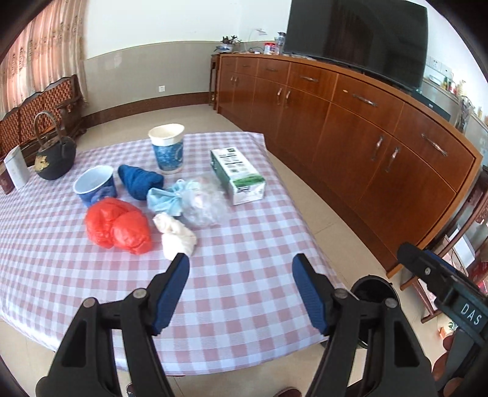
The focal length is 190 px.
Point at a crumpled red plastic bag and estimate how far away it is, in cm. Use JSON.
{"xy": [117, 226], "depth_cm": 19.3}
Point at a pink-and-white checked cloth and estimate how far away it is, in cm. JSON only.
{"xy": [244, 274], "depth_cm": 21.5}
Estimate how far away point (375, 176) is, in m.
0.68
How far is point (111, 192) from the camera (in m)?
0.27
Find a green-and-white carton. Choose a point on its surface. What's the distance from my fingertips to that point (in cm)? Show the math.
Where the fingertips would meet: at (238, 256), depth ≈ 13.1 cm
Green-and-white carton: at (238, 175), depth ≈ 29.0 cm
Forward = object depth - fingertip depth = 29.0 - 13.1 = 15.9 cm
Right of the fingertips ≈ 0.0 cm
Down from the fingertips ≈ -8.6 cm
Straight-line distance = √(forward² + right² + down²) = √(15.9² + 0.0² + (-8.6)²) = 18.1 cm
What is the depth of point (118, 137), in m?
1.52
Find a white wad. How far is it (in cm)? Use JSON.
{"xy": [177, 236], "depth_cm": 21.0}
